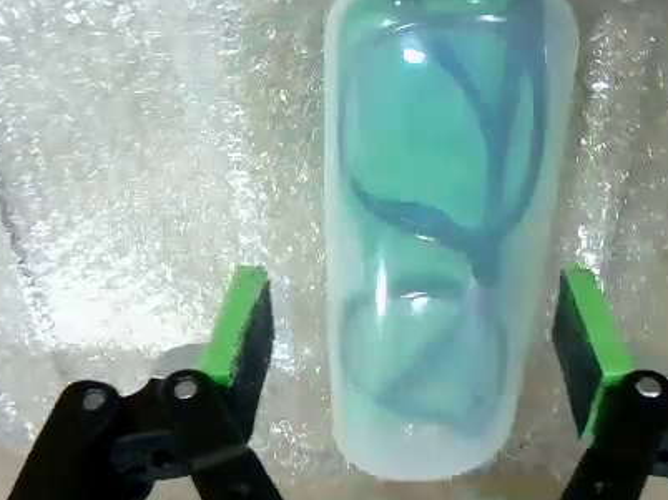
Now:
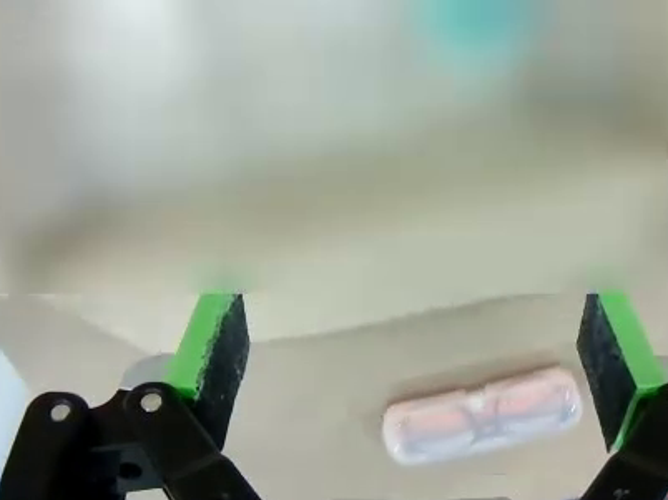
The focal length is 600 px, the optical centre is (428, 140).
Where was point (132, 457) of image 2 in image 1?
on the gripper
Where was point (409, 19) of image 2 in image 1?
[315, 361]
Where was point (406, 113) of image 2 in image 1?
[296, 459]
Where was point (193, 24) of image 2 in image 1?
[14, 283]
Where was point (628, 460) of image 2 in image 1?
on the gripper
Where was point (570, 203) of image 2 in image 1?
out of view
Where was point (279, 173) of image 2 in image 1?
hidden
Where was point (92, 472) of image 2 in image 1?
on the gripper
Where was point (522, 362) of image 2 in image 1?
out of view
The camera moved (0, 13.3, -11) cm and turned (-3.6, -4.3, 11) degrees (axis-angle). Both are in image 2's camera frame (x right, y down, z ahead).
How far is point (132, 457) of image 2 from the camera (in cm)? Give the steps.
Match in image 1: it moves with the camera, so can't triangulate
Depth ≈ 8.4 cm
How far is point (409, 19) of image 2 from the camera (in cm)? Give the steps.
Match in image 1: (315, 361)
Lens distortion: too large to triangulate
Depth ≈ 31.3 cm
